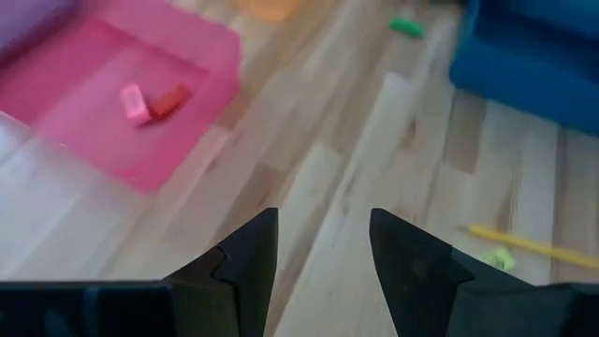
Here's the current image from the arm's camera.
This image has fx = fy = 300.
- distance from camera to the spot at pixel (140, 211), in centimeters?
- 29 cm
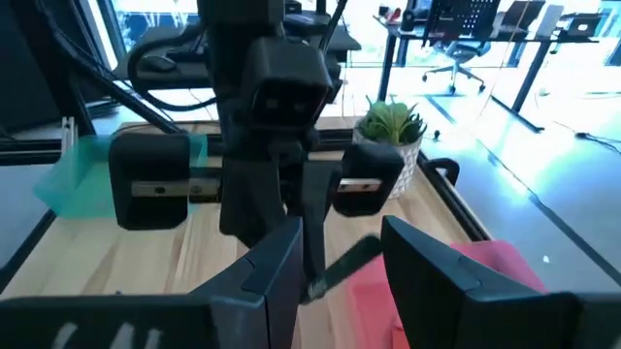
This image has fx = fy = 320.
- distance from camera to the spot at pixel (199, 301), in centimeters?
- 4 cm
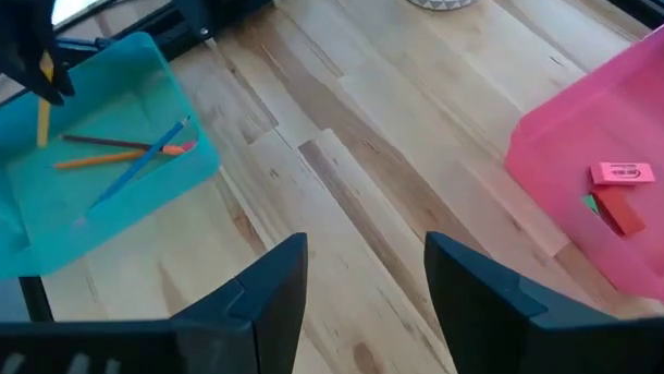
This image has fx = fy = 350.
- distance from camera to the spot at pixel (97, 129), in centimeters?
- 45 cm
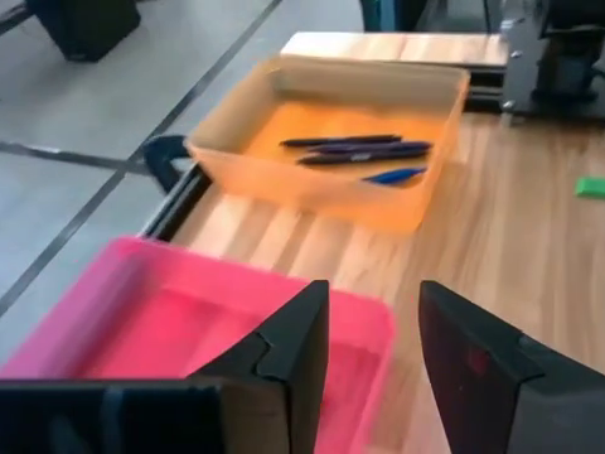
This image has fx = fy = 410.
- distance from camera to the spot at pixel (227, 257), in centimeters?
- 41 cm
